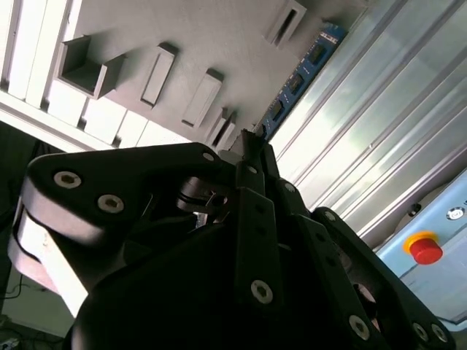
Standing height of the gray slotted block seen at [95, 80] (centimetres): 3.7
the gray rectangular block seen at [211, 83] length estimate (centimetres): 5.7
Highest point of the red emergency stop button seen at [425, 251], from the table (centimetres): 6.3
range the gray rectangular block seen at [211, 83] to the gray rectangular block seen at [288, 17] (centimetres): 8.4
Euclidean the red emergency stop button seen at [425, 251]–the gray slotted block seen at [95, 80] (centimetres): 37.1
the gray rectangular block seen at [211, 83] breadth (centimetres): 1.8
